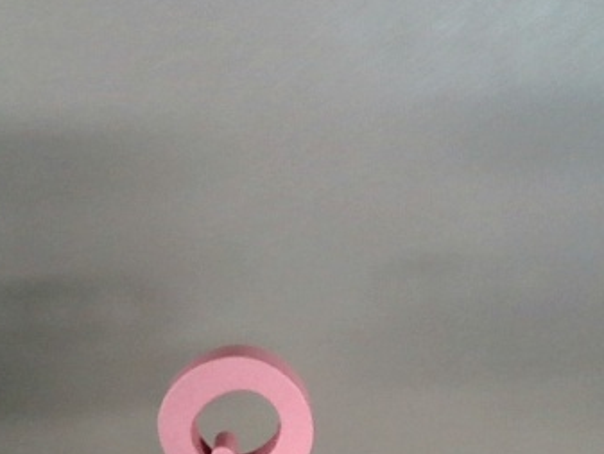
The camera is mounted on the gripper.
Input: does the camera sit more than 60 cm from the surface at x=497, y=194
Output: Nope
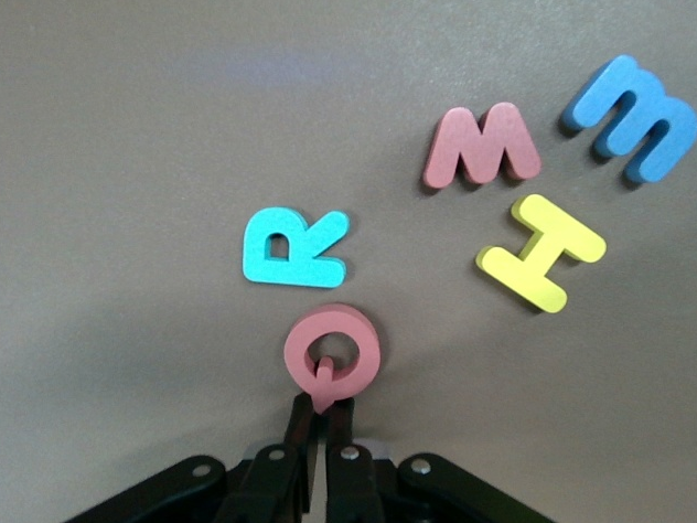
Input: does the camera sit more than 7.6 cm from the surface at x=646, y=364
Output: Yep
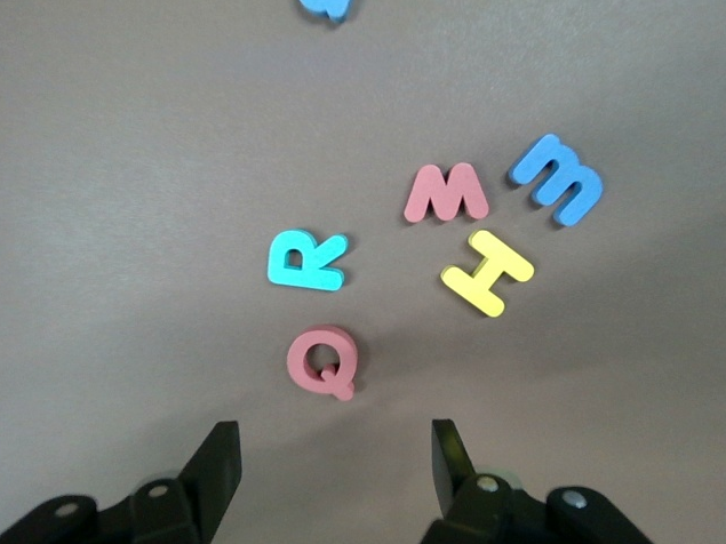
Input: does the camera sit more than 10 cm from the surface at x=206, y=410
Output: Yep
